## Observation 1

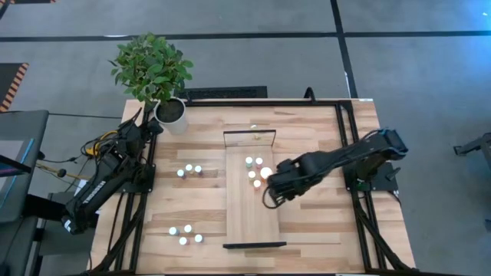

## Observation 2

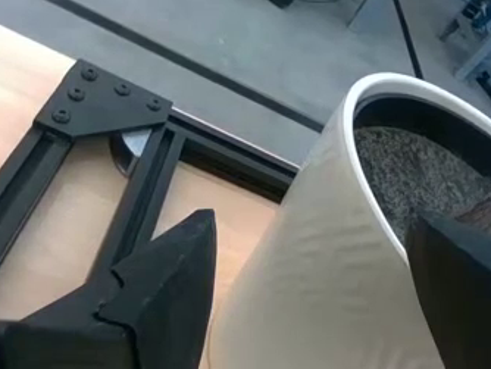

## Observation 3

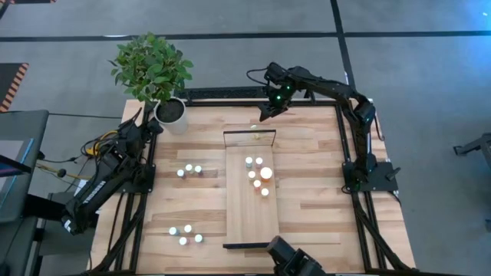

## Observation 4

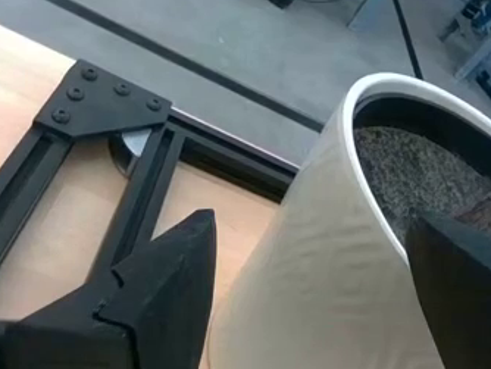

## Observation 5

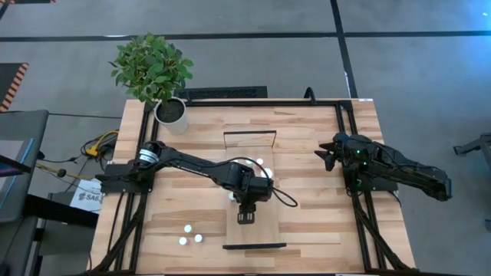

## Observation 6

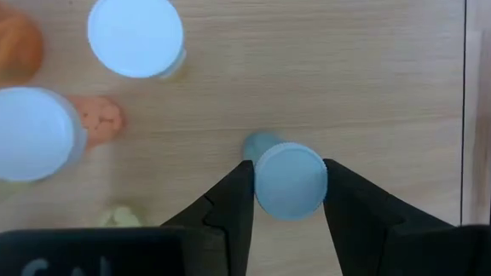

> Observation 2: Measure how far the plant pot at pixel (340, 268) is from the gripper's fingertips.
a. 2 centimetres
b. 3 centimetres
b. 3 centimetres
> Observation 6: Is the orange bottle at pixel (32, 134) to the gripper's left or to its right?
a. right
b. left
b. left
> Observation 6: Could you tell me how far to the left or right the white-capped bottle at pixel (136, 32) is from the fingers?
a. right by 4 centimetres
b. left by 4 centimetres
b. left by 4 centimetres
